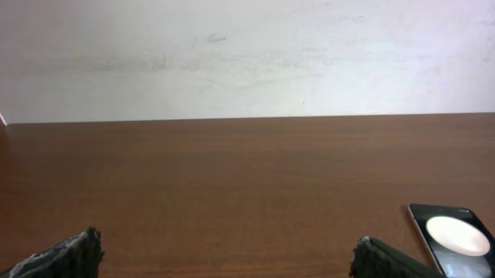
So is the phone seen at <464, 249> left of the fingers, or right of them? right
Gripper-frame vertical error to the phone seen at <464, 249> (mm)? 145 down
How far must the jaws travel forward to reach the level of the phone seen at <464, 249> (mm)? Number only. 142
